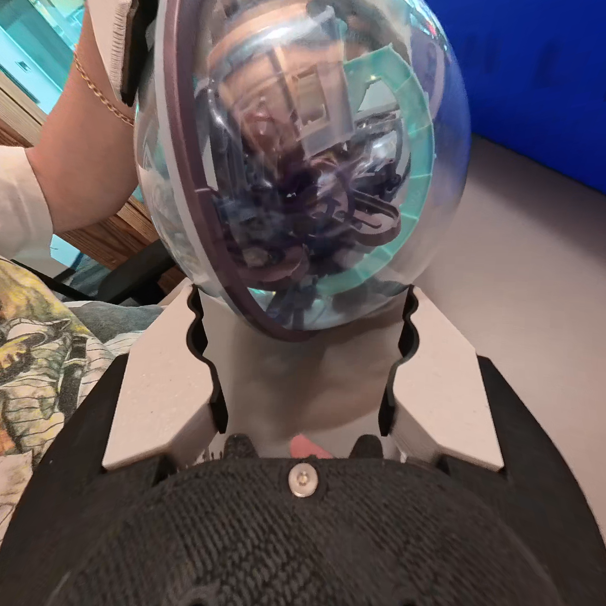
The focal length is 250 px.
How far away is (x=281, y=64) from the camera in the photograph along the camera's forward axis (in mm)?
75

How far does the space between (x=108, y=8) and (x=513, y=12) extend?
21.5 cm

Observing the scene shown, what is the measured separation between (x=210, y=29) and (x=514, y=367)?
184mm

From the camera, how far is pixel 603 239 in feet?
0.482

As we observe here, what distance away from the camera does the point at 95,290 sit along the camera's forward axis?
2209mm

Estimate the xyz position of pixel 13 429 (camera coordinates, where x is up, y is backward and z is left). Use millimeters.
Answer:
(-96, -193, 220)

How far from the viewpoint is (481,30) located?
0.580ft

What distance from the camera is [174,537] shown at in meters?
0.043

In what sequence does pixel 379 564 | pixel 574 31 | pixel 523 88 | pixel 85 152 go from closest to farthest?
pixel 379 564 → pixel 574 31 → pixel 523 88 → pixel 85 152

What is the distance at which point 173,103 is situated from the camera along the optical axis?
65 mm

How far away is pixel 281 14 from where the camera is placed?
0.075 m

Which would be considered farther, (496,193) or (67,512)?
(496,193)

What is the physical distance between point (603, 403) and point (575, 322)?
40 mm

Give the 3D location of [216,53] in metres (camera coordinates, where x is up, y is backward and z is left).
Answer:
(0.070, -0.072, 0.024)

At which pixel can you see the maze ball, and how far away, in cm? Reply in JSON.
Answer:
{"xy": [305, 170], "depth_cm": 8.2}

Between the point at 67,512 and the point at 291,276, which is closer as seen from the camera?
the point at 67,512

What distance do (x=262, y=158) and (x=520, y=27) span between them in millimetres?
200

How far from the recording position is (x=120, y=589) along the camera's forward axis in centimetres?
3.8
